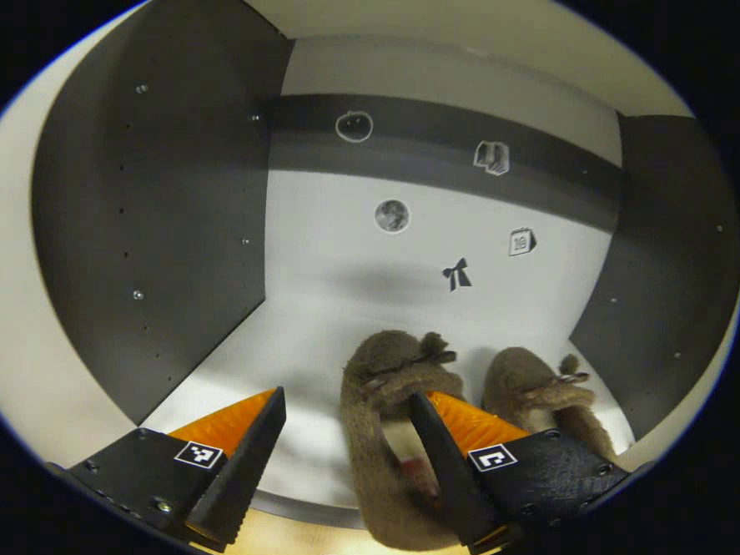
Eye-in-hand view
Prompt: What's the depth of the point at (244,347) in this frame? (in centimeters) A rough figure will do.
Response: 27 cm.

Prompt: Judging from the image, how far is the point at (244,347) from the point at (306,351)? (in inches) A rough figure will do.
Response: 3 in.

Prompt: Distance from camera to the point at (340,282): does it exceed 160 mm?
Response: Yep.

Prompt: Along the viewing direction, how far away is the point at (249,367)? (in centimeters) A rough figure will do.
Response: 24 cm.

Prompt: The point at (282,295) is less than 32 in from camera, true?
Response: Yep.

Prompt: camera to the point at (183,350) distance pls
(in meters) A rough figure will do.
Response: 0.20 m.

